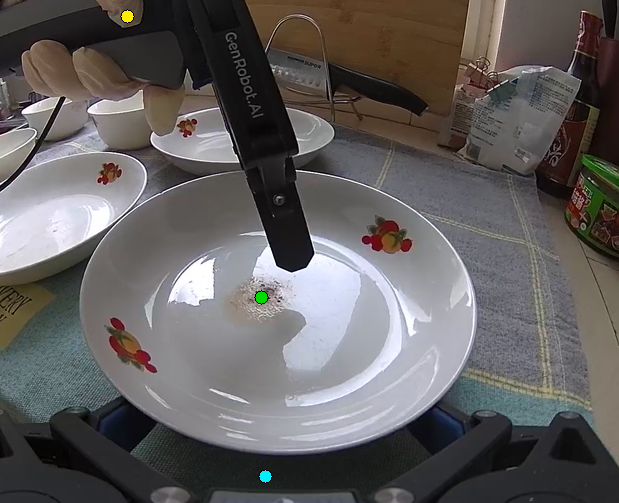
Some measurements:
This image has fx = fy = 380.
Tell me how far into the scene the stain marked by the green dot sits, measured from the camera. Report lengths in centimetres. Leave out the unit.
17.7
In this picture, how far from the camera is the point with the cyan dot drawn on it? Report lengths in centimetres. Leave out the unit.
13.2
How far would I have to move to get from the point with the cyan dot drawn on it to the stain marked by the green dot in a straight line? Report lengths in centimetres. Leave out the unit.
8.2
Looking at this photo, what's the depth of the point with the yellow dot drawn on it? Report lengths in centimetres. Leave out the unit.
12.7
